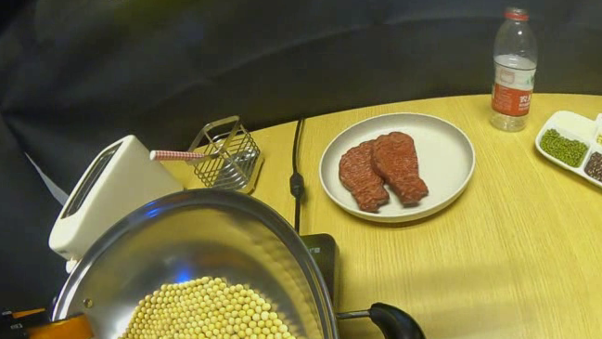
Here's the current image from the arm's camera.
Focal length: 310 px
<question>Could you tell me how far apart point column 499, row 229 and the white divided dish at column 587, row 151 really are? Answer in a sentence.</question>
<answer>The actual distance between point column 499, row 229 and the white divided dish at column 587, row 151 is close to 0.215 metres.</answer>
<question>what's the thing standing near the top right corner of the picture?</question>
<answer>a clear plastic bottle with a red label</answer>
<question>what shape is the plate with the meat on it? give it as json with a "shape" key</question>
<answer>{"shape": "round"}</answer>
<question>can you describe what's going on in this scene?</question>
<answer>a light wooden table is set up with food and kitchen things in front of a dark backdrop. a metal pan full of pale yellow beans is in the foreground, with two pieces of reddish-brown meat on a plate behind it. there's also a small wire basket, a white appliance, a bottle and a divided dish with green and dark bits in it.</answer>
